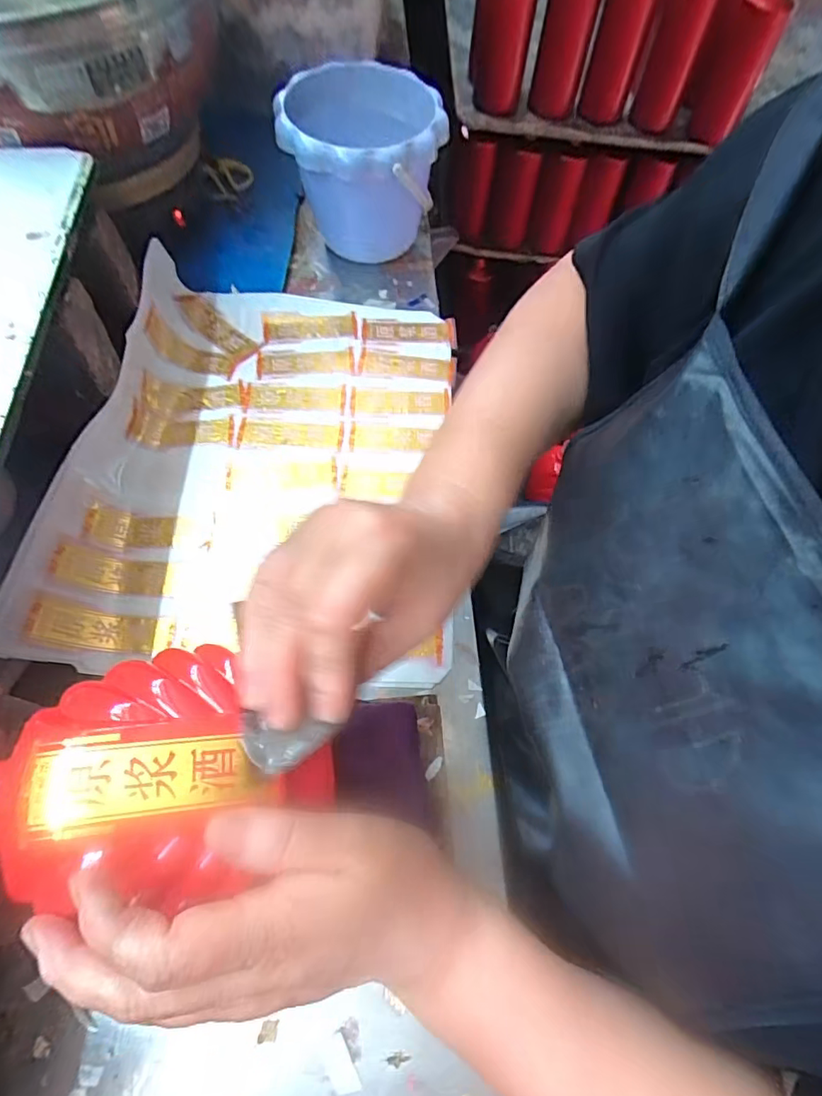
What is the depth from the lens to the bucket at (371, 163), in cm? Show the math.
Edges: (361, 61), (361, 264)
True size across the line of sight ~ 20.7 cm
Size in the image = 264 - 61 = 203 px
Focal length ~ 510 px
Distance from the camera = focal length * true size / size in the image = 510 * 20.7 / 203 = 52.0 cm
